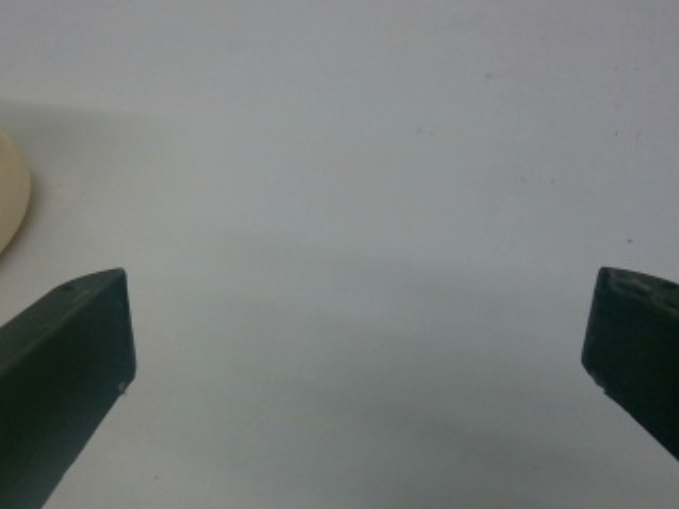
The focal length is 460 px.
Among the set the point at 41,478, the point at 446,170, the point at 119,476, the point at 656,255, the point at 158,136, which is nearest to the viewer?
the point at 41,478

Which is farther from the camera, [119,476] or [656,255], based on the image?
[656,255]

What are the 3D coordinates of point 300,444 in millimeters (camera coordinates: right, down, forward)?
(-13, 62, 150)

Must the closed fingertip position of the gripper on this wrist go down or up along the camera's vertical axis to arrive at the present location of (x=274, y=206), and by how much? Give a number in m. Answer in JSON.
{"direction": "up", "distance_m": 0.027}

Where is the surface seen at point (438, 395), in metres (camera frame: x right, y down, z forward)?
(0.033, 0.047, 0.155)

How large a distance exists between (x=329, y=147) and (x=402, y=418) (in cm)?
12.5

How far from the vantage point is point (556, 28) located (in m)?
0.249

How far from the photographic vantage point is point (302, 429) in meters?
0.152

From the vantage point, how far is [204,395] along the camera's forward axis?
0.160m

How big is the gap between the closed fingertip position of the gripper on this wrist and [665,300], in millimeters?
62

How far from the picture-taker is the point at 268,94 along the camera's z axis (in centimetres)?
24.0

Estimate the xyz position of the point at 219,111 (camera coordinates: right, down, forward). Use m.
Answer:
(-0.062, -0.074, 0.236)

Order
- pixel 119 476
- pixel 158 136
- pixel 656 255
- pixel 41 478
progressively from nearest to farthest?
pixel 41 478, pixel 119 476, pixel 656 255, pixel 158 136

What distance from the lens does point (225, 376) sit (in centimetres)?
16.3

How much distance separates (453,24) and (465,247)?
0.146 m

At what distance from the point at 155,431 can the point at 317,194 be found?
0.113m

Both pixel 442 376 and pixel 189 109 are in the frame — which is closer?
pixel 442 376

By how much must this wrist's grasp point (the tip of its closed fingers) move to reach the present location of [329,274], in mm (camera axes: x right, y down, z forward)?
(-6, 2, 69)

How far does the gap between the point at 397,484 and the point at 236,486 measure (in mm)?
50

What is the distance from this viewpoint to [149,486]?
0.145 metres

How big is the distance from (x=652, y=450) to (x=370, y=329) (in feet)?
0.302

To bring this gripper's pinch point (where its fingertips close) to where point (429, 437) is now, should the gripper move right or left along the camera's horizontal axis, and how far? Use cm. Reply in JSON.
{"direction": "right", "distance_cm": 2.6}

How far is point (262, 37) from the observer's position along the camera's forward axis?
0.875 ft

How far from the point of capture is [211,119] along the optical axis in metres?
0.233

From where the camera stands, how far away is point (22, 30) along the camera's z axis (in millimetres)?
295

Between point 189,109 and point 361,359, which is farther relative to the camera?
point 189,109

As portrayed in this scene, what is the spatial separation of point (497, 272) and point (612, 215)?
0.176ft
